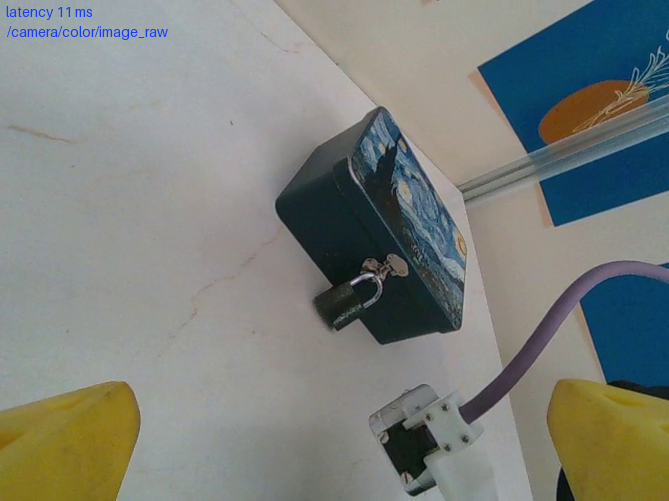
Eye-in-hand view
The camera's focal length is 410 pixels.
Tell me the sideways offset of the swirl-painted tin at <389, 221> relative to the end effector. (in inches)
Right: 1.4 inches
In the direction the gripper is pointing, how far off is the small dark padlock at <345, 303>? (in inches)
Approximately 7.6 inches
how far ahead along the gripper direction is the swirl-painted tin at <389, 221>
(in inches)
Approximately 8.2 inches
